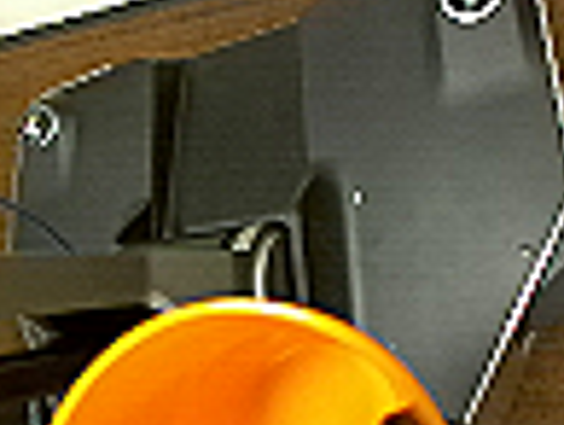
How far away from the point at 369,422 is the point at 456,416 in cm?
27.1

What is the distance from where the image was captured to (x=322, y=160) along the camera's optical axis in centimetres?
48.6

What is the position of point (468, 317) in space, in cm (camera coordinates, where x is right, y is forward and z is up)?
(14.5, 39.6, -8.2)

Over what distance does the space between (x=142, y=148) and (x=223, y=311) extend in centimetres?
50.2

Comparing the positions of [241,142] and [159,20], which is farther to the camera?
[159,20]

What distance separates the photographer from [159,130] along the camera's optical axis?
0.62 m

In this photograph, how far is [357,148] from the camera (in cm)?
47.2

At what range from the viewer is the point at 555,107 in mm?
398

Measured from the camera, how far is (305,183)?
472mm

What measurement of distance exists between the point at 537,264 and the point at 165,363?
1.046 ft

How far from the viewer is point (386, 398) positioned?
150 mm

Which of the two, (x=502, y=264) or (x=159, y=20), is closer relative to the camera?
(x=502, y=264)

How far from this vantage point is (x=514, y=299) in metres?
0.38

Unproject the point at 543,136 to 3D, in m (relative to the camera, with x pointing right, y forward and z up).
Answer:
(0.208, 0.398, 0.061)

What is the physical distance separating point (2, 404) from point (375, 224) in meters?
0.29

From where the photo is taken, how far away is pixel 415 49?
1.521ft

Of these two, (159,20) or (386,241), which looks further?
(159,20)

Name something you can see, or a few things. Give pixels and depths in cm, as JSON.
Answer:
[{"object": "orange bowl", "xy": [247, 398], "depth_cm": 17.3}]
